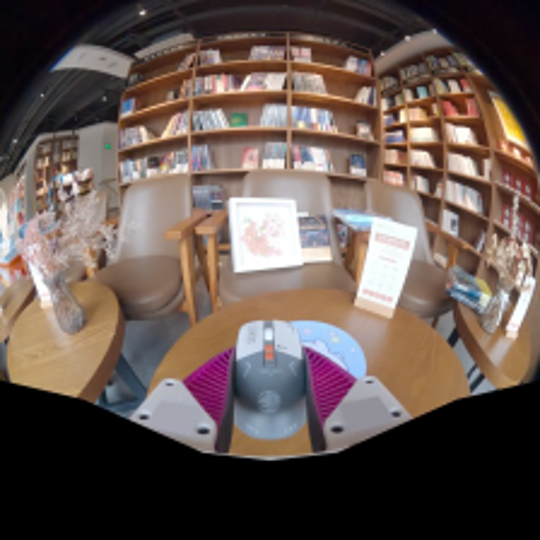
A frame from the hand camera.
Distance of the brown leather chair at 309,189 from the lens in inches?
38.1 inches
